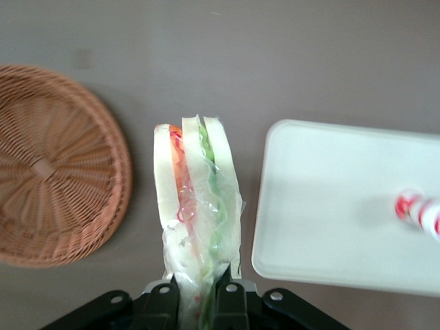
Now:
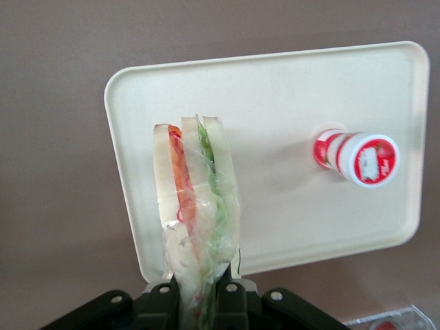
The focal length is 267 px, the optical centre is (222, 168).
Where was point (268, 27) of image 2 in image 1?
[385, 112]
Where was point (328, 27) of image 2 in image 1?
[428, 121]
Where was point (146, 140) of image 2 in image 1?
[281, 168]
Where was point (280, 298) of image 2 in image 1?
on the gripper
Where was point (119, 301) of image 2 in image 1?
on the gripper
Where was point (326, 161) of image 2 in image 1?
[407, 215]
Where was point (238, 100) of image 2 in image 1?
[351, 156]
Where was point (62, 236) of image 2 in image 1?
hidden
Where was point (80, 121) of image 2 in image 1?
[243, 145]
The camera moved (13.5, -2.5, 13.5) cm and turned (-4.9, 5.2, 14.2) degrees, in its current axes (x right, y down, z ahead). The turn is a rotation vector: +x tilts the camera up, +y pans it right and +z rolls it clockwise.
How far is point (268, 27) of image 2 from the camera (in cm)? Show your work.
Same point in image 1: (385, 112)
Lens distortion: small
Corrected for the turn = (385, 112) rotated by (4.9, -5.2, -14.2) degrees = (337, 56)
Shift in x = 337 - 268 = 69 px
Pixels from centre = 337 - 222 = 115 px
Depth = (focal length * move right - pixels from centre * move ahead) / shift = (267 * 13.5 - 115 * 13.5) / 69 = (3604.5 - 1552.5) / 69 = 2052 / 69 = 29.7 cm
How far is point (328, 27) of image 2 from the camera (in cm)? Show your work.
Same point in image 1: (428, 121)
Lens distortion: small
Corrected for the turn = (428, 121) rotated by (4.9, -5.2, -14.2) degrees = (377, 56)
Shift in x = 377 - 328 = 49 px
Pixels from centre = 377 - 222 = 155 px
Depth = (focal length * move right - pixels from centre * move ahead) / shift = (267 * 13.5 - 155 * 13.5) / 49 = (3604.5 - 2092.5) / 49 = 1512 / 49 = 30.9 cm
